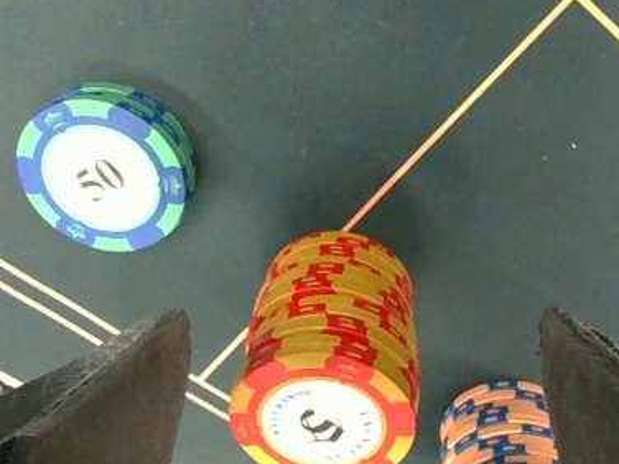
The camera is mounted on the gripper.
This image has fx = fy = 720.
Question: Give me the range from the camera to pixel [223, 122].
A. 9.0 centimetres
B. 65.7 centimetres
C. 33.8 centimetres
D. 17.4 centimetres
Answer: D

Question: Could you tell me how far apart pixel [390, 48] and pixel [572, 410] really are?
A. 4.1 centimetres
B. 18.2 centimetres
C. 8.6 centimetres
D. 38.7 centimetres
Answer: C

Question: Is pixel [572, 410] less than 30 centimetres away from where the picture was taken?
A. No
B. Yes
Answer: B

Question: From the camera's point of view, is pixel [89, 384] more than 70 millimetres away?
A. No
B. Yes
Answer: B

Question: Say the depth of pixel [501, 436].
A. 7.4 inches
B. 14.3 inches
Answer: A

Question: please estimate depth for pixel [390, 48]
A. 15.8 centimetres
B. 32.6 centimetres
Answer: A

